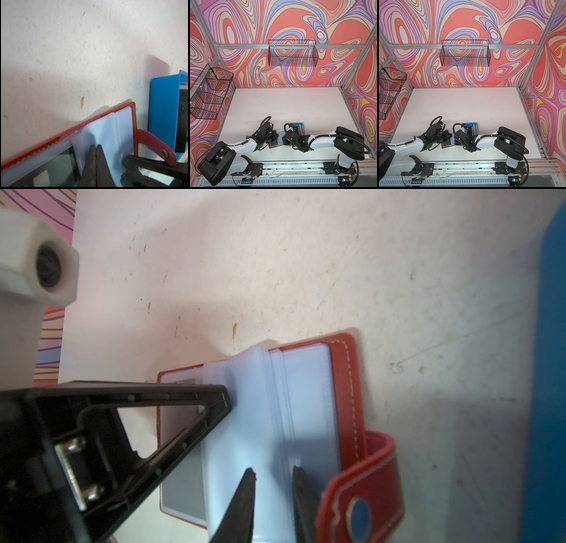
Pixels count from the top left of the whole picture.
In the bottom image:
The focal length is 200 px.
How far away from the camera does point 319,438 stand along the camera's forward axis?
0.09m

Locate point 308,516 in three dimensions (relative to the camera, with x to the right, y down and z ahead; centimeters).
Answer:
(1.2, 4.6, 6.4)

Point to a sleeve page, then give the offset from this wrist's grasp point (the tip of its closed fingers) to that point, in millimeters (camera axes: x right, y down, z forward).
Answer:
(233, 434), offset (-22, -11, 25)

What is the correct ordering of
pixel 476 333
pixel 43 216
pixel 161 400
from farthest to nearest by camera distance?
pixel 43 216 > pixel 161 400 > pixel 476 333

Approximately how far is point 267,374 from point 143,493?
0.252 feet

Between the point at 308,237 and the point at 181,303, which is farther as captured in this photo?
the point at 181,303

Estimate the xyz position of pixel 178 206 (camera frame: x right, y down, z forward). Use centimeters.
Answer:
(-8.4, -13.4, 17.8)

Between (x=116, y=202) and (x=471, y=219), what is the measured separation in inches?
14.52

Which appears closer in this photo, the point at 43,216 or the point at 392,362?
the point at 392,362

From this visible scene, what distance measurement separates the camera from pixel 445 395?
7.4 centimetres

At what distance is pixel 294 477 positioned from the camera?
0.279ft

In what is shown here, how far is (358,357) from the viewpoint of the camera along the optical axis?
0.297 ft

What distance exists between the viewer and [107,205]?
28.1 centimetres

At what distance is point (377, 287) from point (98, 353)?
332 millimetres

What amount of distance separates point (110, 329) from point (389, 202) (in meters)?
0.30

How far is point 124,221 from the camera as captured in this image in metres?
0.24

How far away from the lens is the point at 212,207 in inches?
5.96

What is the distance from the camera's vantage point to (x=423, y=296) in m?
0.08
